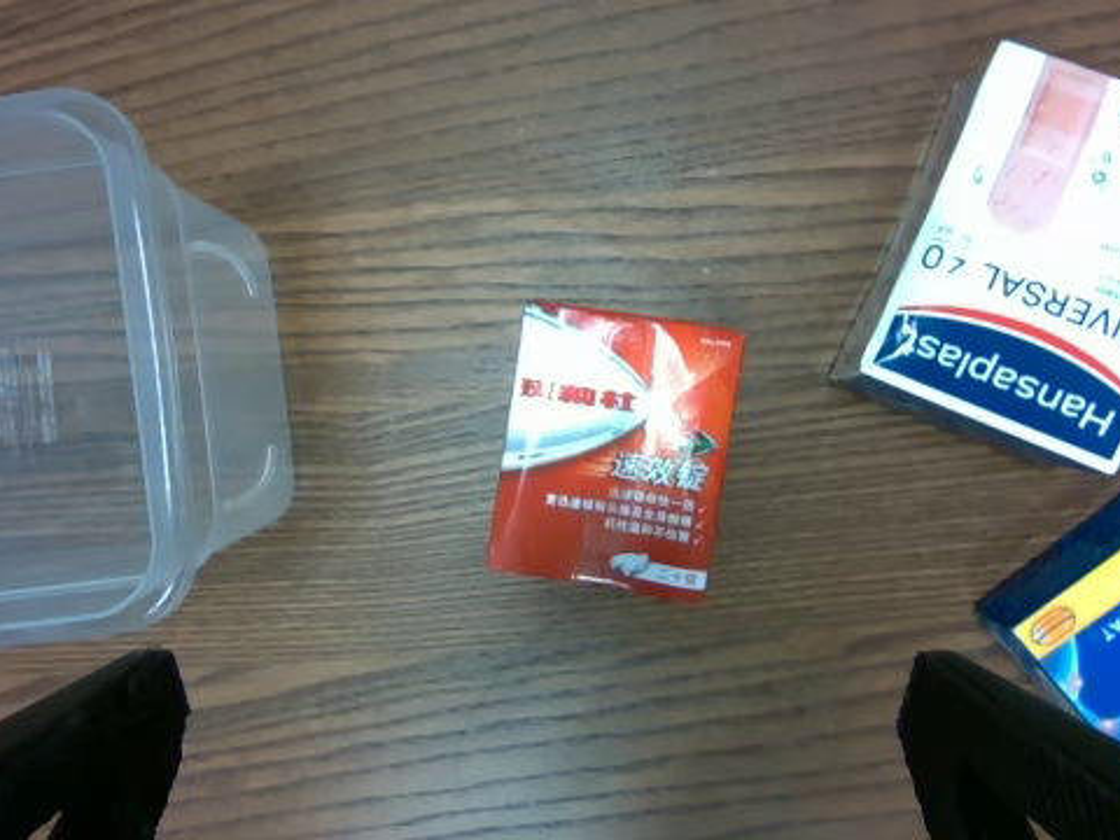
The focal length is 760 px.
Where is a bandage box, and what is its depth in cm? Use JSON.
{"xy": [1086, 178], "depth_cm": 21.8}
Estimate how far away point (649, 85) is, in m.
0.27
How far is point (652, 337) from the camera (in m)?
0.23
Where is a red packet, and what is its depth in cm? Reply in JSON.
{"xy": [624, 381], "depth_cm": 23.7}
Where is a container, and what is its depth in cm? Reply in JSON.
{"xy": [43, 430], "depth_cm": 29.0}
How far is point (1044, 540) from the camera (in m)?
0.26
